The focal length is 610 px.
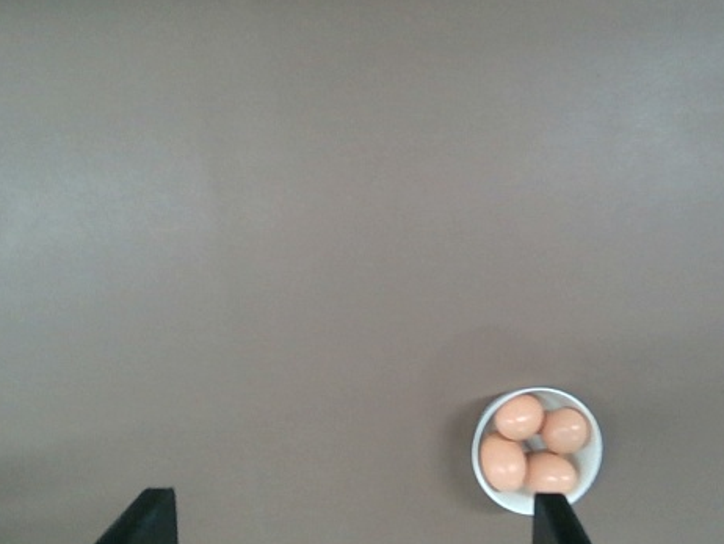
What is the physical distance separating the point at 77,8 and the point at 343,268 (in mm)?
338

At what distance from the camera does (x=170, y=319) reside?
0.577 meters

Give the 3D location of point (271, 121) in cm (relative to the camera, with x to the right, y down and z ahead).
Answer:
(-8.3, -14.0, 57.2)

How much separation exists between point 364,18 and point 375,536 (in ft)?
1.623

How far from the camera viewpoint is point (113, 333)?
0.577 metres

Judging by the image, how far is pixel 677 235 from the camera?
57.6 cm

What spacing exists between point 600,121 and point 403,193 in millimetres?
204

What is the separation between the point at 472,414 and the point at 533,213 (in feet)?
0.664

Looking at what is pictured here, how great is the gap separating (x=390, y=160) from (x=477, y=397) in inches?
9.49

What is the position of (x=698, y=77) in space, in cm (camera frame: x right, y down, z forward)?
(32.8, -19.0, 57.2)

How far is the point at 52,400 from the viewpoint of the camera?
22.80 inches

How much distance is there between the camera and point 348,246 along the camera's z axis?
576mm

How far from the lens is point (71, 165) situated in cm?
57.3

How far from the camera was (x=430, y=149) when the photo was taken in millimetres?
573

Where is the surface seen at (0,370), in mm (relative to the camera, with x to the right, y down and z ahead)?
(-334, 92, 578)

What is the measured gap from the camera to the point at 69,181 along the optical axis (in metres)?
0.574

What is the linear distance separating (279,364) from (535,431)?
245mm

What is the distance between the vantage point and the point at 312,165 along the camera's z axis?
1.882 feet
